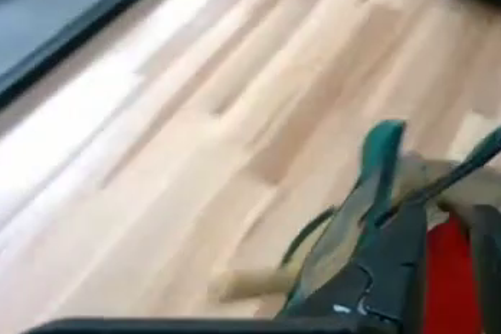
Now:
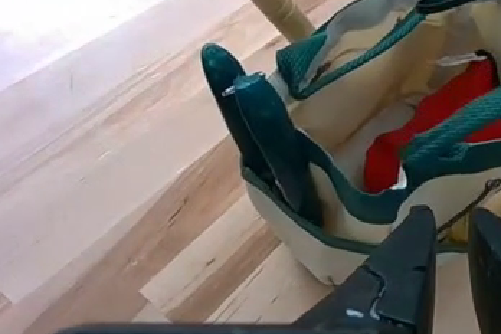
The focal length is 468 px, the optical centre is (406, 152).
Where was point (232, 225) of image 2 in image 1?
out of view
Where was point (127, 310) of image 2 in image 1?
out of view
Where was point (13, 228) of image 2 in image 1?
out of view
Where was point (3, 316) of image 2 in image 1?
out of view
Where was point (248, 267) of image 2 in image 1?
out of view
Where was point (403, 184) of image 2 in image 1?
out of view
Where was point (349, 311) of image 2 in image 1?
on the gripper
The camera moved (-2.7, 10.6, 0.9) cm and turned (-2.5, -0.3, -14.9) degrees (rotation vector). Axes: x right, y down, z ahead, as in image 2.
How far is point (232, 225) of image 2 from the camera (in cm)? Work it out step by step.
In image 1: out of view, so can't triangulate
Depth ≈ 32.5 cm
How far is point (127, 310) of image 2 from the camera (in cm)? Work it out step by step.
In image 1: out of view, so can't triangulate
Depth ≈ 28.4 cm
